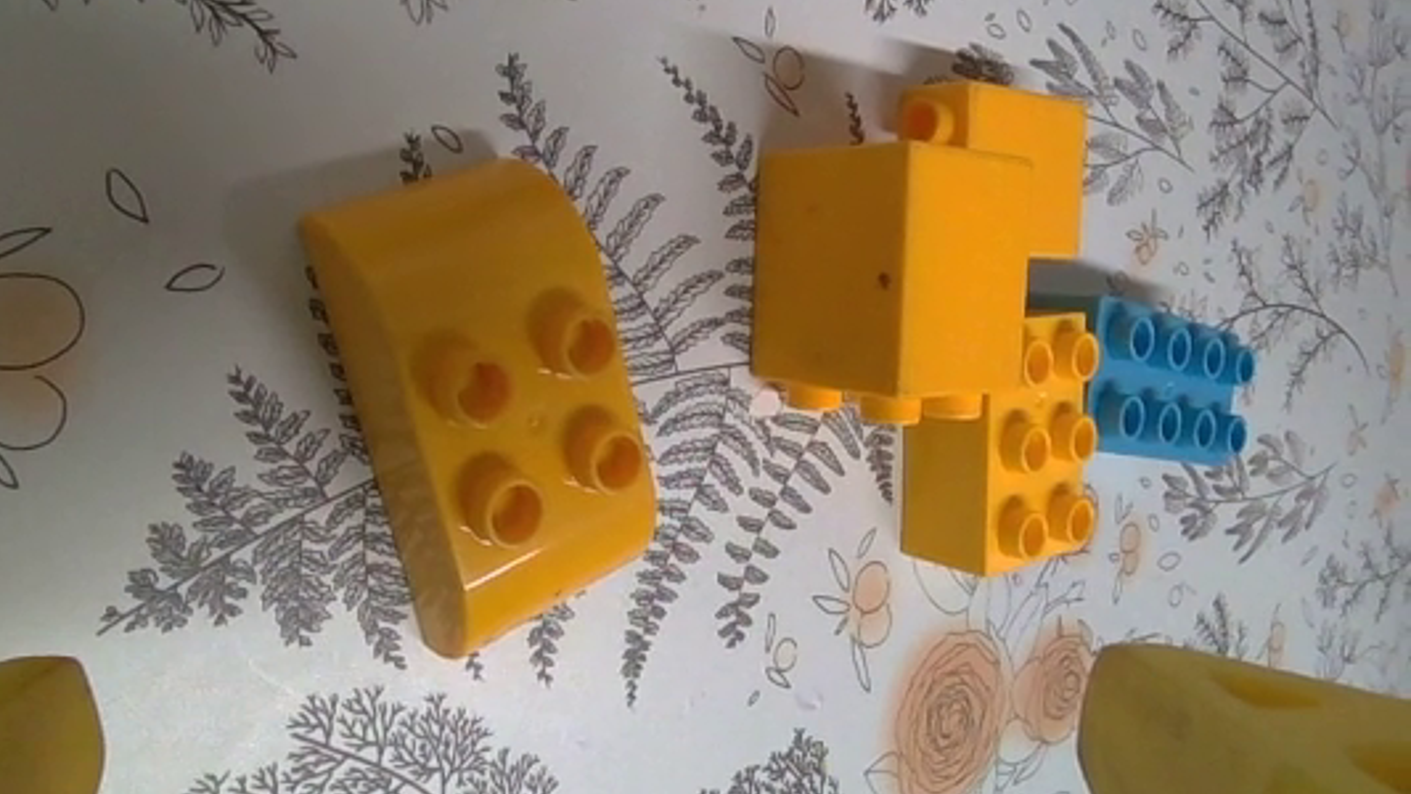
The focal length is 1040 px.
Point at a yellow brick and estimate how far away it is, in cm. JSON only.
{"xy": [467, 297], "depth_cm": 12.5}
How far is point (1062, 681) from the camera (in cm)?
24.1
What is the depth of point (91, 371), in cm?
11.9
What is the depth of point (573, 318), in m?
0.128
